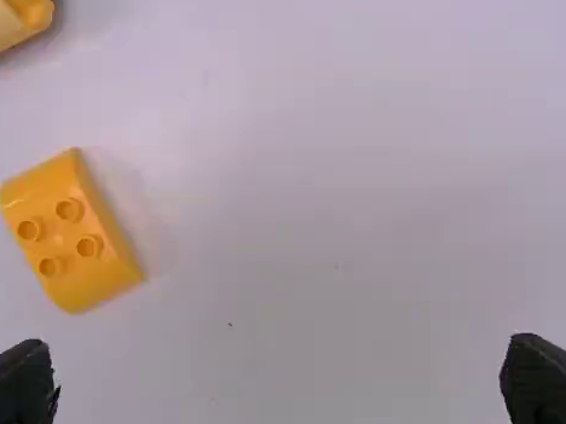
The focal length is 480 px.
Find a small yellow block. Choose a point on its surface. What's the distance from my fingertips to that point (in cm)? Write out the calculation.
Where the fingertips would meet: at (280, 364), depth ≈ 9.5 cm
Small yellow block: at (62, 221), depth ≈ 17.6 cm
Ahead = object depth - fingertip depth = 17.6 - 9.5 = 8.1 cm
Right of the fingertips ≈ -8.1 cm
Down from the fingertips ≈ -2.3 cm
Distance = sqrt(ahead^2 + right^2 + down^2) = sqrt(8.1^2 + (-8.1)^2 + (-2.3)^2) = 11.7 cm
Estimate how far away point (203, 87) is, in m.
0.199
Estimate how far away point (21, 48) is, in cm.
19.3
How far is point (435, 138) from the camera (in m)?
0.208
